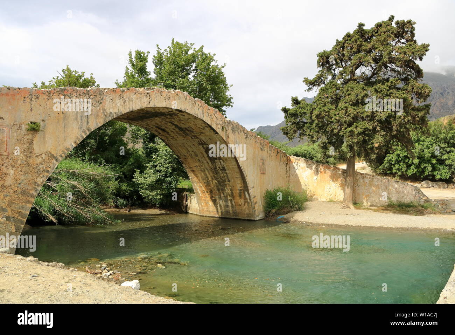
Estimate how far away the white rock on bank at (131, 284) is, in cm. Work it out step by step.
Edge pixels: (120, 284), (139, 289)
Physical span ≈ 35.6 cm
Apparent span = √((139 − 120)² + (289 − 284)²) = 20 px
Focal length ≈ 330 px
Distance = focal length × physical span ÷ apparent span = 330 × 35.6 ÷ 20 = 587.4 cm
